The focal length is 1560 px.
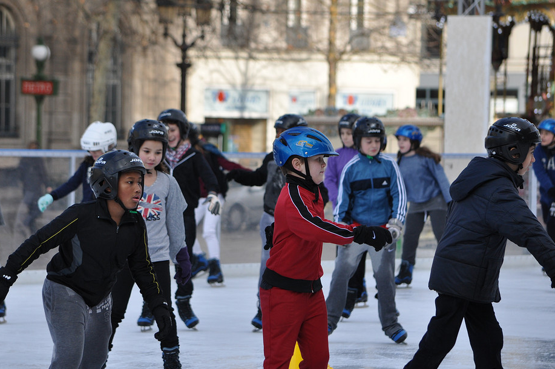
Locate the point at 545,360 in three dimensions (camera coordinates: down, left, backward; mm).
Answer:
(1235, -1876, -10968)

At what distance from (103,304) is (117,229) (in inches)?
14.6

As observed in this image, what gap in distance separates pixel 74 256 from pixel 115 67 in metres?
45.0

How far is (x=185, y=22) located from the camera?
29730 mm

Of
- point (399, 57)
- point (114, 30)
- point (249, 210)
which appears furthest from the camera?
point (399, 57)

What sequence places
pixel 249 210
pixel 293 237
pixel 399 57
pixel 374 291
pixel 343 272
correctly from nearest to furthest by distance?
1. pixel 293 237
2. pixel 343 272
3. pixel 374 291
4. pixel 249 210
5. pixel 399 57

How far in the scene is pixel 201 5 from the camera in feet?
95.0

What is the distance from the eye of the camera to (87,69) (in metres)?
50.3

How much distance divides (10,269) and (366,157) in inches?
216

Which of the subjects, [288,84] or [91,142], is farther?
[288,84]

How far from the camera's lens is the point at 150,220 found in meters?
10.5

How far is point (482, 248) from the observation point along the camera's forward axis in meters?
8.10

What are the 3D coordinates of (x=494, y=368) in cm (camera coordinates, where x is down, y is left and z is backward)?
(96, -113, -818)

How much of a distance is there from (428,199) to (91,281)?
10604 mm

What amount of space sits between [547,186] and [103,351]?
11.1m

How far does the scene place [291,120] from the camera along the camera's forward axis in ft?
41.9

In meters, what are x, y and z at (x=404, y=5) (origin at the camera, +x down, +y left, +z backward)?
(-6.37, -4.52, -55.49)

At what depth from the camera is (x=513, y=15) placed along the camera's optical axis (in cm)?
3067

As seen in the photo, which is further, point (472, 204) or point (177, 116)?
point (177, 116)

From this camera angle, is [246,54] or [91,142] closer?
[91,142]

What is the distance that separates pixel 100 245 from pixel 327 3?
162ft

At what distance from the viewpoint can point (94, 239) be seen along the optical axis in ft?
24.4

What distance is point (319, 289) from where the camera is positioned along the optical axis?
8090 millimetres
